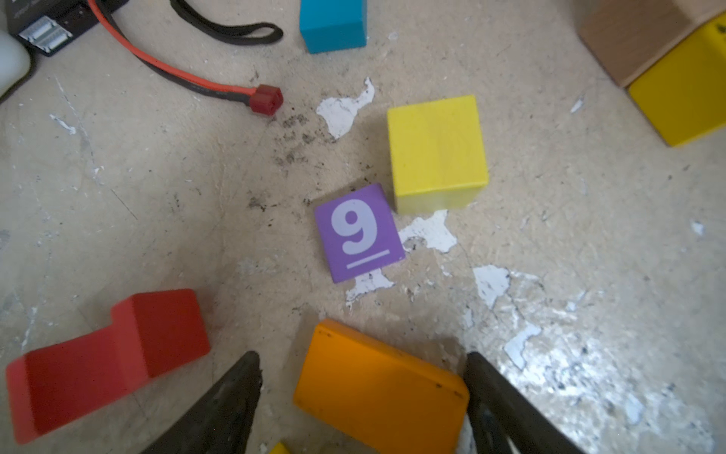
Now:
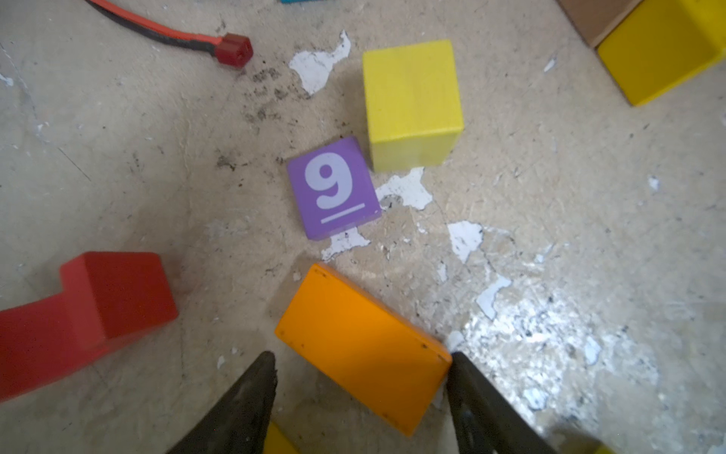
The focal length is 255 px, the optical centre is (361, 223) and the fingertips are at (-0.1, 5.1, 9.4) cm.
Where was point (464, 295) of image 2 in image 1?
[491, 342]
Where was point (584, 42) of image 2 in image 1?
[613, 82]
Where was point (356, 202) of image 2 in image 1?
[381, 249]
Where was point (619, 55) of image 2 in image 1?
[652, 97]
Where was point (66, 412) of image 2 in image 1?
[108, 438]
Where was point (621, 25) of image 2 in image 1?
[654, 68]
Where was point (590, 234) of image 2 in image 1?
[626, 282]
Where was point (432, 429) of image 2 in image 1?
out of view
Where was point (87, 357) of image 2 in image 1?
[129, 388]
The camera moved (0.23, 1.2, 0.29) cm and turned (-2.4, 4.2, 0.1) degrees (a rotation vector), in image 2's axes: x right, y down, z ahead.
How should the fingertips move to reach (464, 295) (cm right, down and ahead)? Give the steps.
Match in image 1: (491, 342)
Lens distortion: small, but non-square pixels can throw off triangulation
Depth ≈ 10.1 cm
Right of the camera ≈ 4.1 cm
Down from the camera ≈ 2.6 cm
From the fingertips = (right, down, depth) - fingertips = (4.1, 2.6, 10.1) - (-0.1, 5.1, 9.4) = (4.2, -2.5, 0.7) cm
Between the fingers? no
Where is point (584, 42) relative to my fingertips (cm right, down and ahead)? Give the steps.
Match in image 1: (613, 82)
Lens distortion: small
With the camera's turn undone = (613, 82) rotated by (2.4, -4.2, -0.1) degrees = (583, 77)
Parallax in y = 77 - 42 = 35 px
Pixels from centre = 77 - 223 = -146 px
Depth = (focal length · move down - pixels from centre · move ahead) / parallax = (255 · 1.2 - (-146) · 0.29) / 35 = (306 - (-42.34)) / 35 = 348.34 / 35 = 10.0 cm
Right of the camera ≈ 8.8 cm
Down from the camera ≈ -6.6 cm
From the fingertips = (right, down, depth) - fingertips = (8.8, -6.6, 10.0) - (-0.1, 5.1, 9.4) = (8.9, -11.7, 0.6) cm
Between the fingers? no
